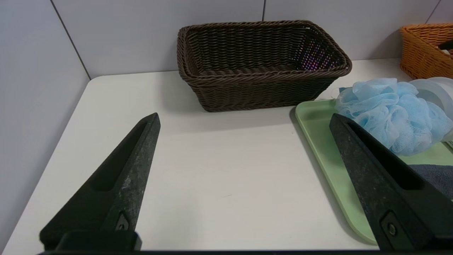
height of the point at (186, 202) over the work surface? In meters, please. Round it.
0.00 m
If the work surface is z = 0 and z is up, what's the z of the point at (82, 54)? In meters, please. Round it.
0.06 m
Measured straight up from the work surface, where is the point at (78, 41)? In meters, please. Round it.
0.09 m
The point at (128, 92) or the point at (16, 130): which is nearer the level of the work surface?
The point at (128, 92)
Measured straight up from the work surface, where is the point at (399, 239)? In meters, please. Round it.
0.23 m
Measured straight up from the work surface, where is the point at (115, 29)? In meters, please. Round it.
0.11 m
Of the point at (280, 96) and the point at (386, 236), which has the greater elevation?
The point at (386, 236)
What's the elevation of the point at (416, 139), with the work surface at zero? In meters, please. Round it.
0.08 m
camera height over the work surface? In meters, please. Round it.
0.30 m
